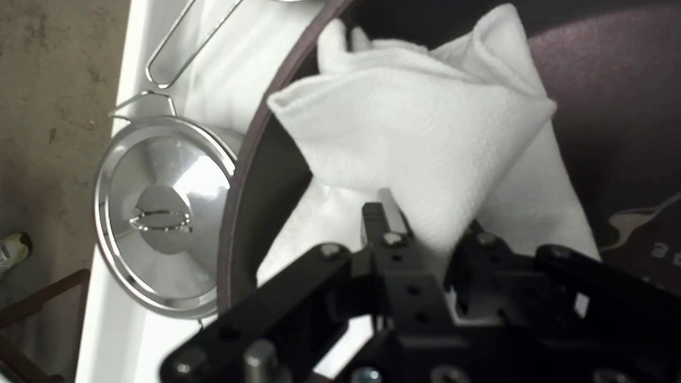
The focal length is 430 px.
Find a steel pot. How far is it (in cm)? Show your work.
Location: (169, 157)
Edges: (146, 306), (176, 110)
Apparent span = sqrt((176 - 146)^2 + (306 - 110)^2) = 198 px
Physical span: about 10.3 cm
Distance from the camera = focal length * physical span / apparent span = 430 * 10.3 / 198 = 22.4 cm
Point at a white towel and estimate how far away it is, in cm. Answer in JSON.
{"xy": [416, 121], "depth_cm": 14.0}
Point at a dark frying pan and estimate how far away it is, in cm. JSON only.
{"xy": [615, 10], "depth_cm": 16.1}
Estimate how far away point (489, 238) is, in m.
0.130
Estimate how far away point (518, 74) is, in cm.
14.3
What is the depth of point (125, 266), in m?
0.231
